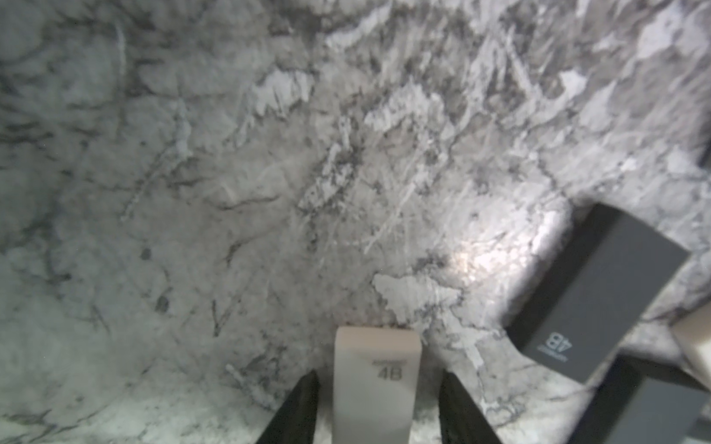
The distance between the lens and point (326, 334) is 90 mm.
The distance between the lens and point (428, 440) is 67 mm.
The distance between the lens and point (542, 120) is 70 mm.
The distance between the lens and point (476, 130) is 72 mm.
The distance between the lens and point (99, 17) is 70 mm.
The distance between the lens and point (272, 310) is 89 mm.
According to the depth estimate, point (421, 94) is 70 mm from the camera.
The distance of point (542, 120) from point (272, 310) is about 89 mm.
